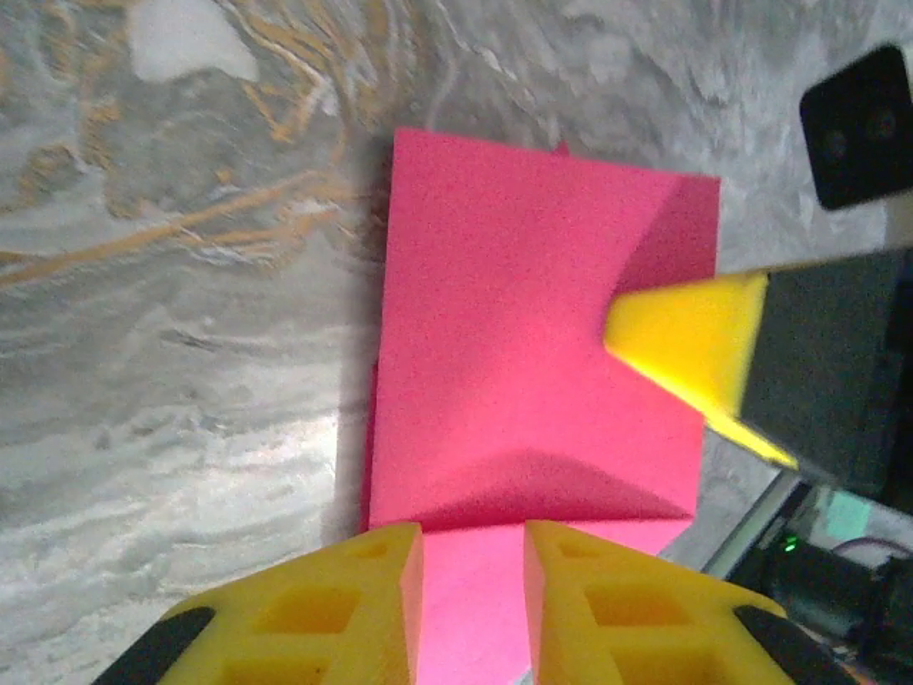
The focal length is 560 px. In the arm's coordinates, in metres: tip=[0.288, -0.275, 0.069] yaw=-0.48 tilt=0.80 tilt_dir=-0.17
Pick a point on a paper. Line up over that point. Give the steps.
Paper: at (511, 421)
Going straight down, the gripper lands at: (306, 453)
Gap right in the image: about 0.044 m
Gap up in the image: about 0.004 m
Image right, in the arm's axes = (cos(yaw), sin(yaw)) = (cos(-0.48), sin(-0.48)) = (0.887, -0.462)
Image up, in the arm's axes = (-sin(yaw), cos(yaw)) = (0.462, 0.887)
Move = gap right * image right + gap up * image up = 0.044 * (0.887, -0.462) + 0.004 * (0.462, 0.887) = (0.041, -0.017) m
Goal = tip + move = (0.288, -0.275) + (0.041, -0.017) = (0.329, -0.292) m
Length of the move = sqrt(0.041^2 + (-0.017)^2) = 0.044 m
Lined up before the move (within 0.02 m)? 0.044 >= 0.02, so no
